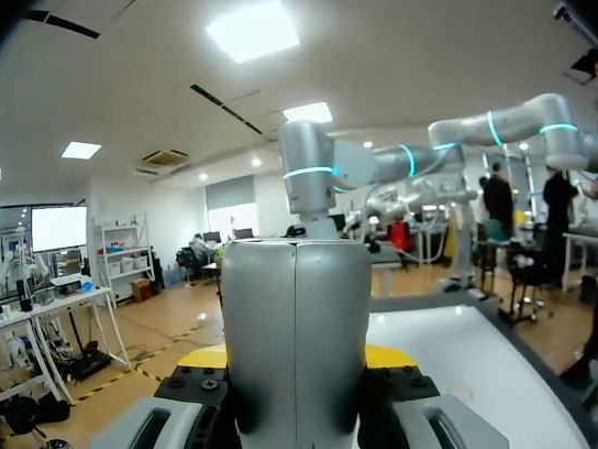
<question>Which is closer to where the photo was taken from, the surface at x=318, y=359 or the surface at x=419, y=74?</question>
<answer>the surface at x=318, y=359</answer>
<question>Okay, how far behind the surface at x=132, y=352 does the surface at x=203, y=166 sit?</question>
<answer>2.79 m</answer>
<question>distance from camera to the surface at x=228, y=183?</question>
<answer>5.35 m</answer>
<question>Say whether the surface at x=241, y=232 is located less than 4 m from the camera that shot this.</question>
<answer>no</answer>
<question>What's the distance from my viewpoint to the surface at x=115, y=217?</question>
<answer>3.68 m</answer>
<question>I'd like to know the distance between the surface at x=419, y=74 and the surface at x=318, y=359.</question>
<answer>2.99 m</answer>
